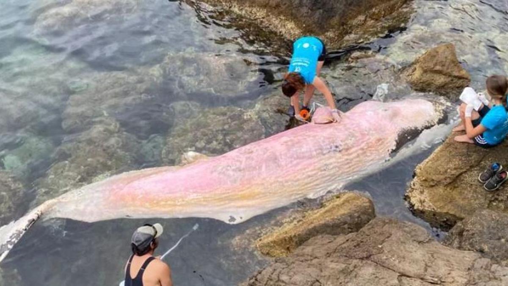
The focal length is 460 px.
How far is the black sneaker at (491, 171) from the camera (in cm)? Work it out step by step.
Edges: (478, 181), (500, 163)
Physical size across the line of sight ≈ 36.2 cm
Size in pixels = √((500 - 478)² + (181 - 163)²) = 28 px
Depth = focal length · physical size / size in pixels = 460 · 36.2 / 28 = 594.7 cm
